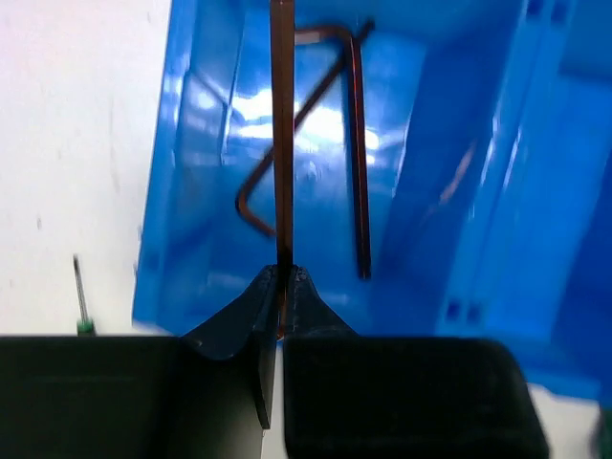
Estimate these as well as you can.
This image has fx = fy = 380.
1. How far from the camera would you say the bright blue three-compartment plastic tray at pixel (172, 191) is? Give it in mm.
162
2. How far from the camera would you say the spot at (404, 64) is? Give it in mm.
255
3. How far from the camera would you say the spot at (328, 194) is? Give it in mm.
269
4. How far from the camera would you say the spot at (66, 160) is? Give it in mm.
261
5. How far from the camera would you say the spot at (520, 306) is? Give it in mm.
293
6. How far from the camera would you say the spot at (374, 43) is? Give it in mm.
252
